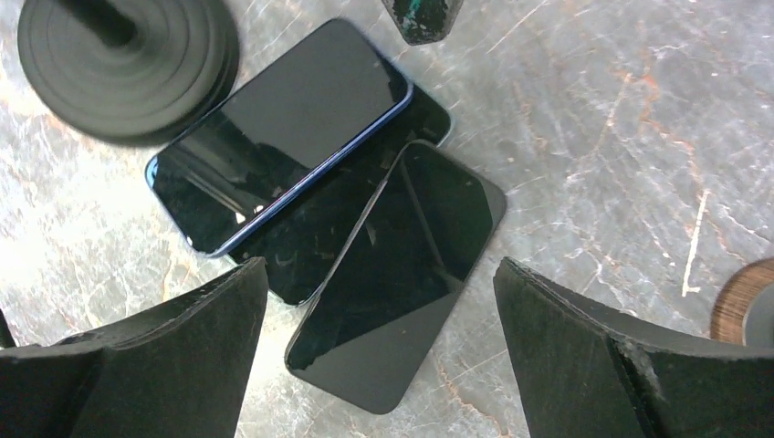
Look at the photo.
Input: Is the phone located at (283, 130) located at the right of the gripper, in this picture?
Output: no
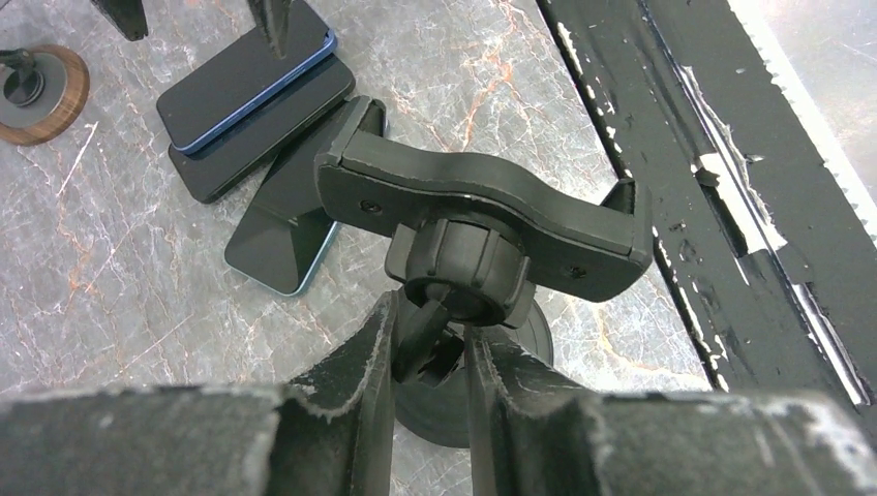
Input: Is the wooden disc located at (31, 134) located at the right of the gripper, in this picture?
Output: no
